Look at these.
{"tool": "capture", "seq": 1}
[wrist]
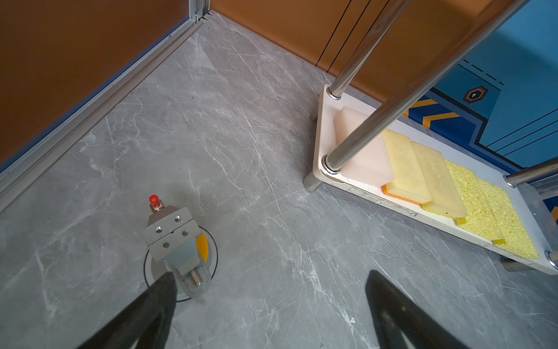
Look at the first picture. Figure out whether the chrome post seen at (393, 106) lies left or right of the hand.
right
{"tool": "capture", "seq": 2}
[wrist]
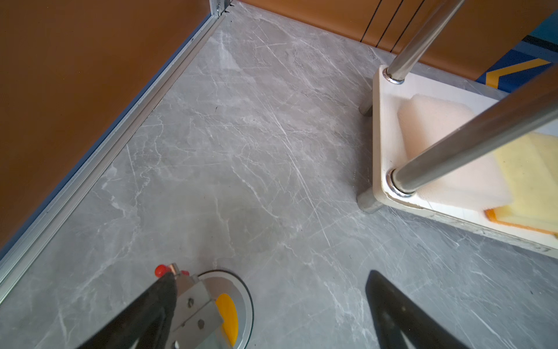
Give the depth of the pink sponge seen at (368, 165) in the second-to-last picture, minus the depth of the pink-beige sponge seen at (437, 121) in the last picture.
61 mm
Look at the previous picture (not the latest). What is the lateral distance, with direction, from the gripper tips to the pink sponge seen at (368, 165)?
right by 132 mm
